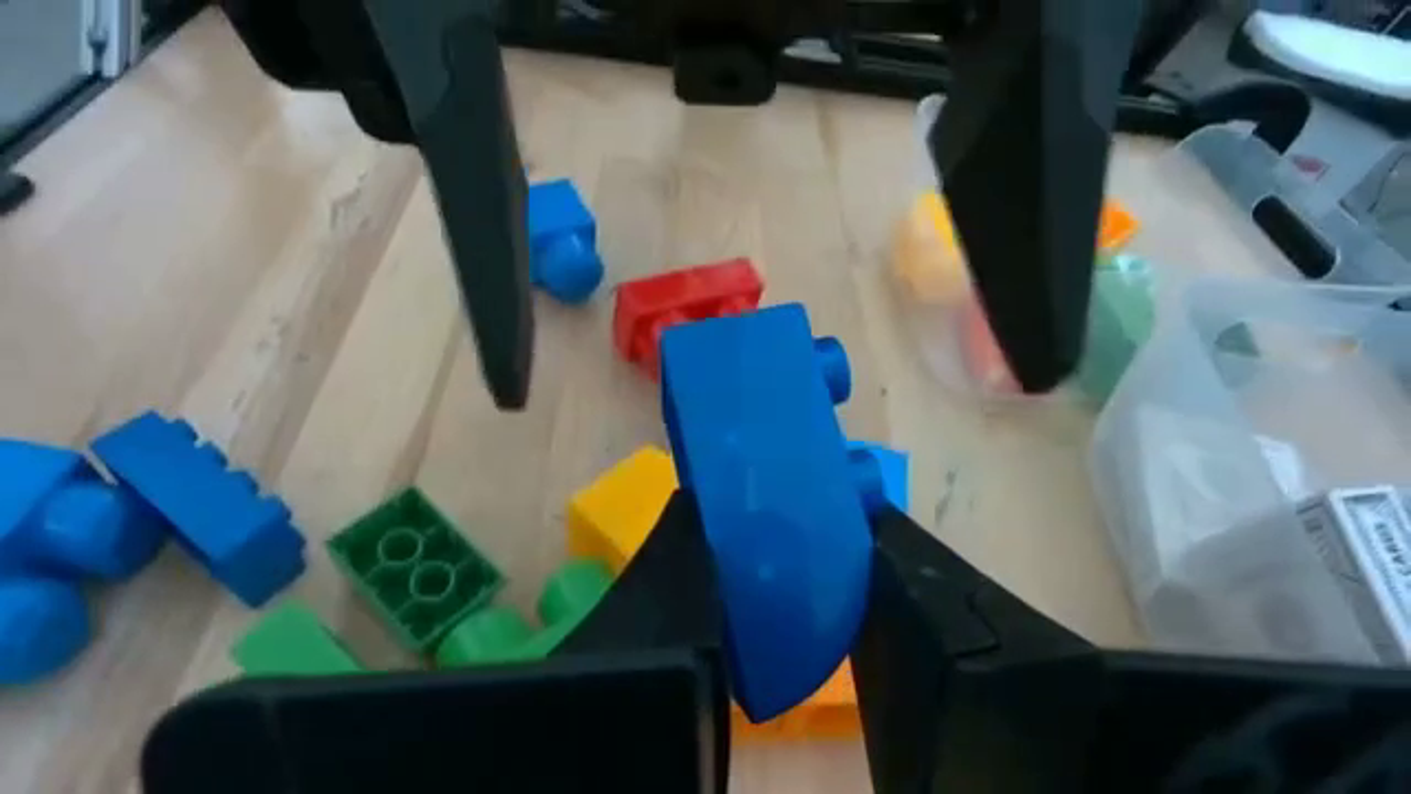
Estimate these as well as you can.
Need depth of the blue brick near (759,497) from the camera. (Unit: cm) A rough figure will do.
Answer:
9cm
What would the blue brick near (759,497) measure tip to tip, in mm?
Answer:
48mm
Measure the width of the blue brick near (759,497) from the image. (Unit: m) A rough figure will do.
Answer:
0.02m
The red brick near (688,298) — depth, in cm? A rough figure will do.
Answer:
30cm
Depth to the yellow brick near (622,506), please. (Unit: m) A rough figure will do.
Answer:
0.23m
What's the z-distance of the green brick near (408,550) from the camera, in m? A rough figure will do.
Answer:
0.22m
